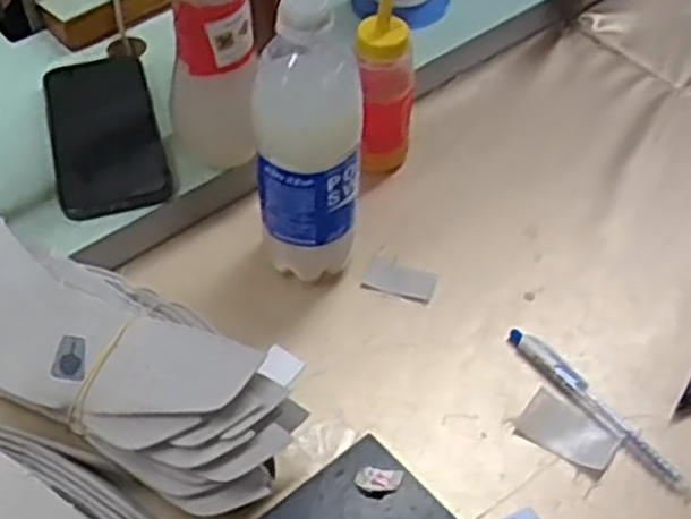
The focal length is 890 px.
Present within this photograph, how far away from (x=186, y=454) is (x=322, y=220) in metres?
0.182

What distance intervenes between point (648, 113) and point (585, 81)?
0.057 m

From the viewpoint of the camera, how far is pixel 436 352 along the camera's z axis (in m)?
0.575

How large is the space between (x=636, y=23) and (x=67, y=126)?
0.579m

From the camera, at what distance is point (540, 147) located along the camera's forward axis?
717 mm

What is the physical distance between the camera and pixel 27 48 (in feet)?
2.375

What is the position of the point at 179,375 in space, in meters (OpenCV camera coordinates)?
(-0.084, 0.059, 0.441)

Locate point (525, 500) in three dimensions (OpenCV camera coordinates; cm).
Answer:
(10.0, 13.6, 51.2)

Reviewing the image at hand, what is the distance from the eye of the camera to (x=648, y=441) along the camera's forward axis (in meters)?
0.540

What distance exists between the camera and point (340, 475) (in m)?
0.488

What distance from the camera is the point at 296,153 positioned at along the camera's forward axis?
0.534 m

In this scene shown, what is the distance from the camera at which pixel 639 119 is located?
73.4cm

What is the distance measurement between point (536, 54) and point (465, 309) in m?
0.280

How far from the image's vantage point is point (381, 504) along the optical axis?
480mm

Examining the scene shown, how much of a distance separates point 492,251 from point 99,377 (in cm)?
31.1

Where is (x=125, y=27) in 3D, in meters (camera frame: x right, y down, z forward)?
(-0.186, -0.195, 0.740)

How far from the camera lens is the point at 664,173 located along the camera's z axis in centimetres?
69.2

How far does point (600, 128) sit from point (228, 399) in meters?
0.417
